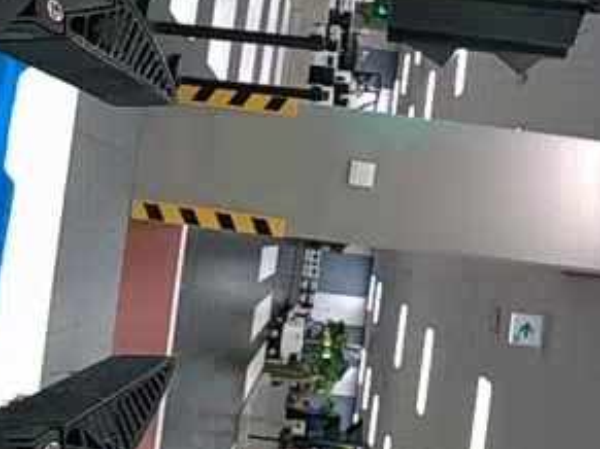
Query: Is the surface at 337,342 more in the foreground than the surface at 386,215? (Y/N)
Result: N
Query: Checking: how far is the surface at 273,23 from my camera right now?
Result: about 565 cm
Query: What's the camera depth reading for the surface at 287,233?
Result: about 231 cm
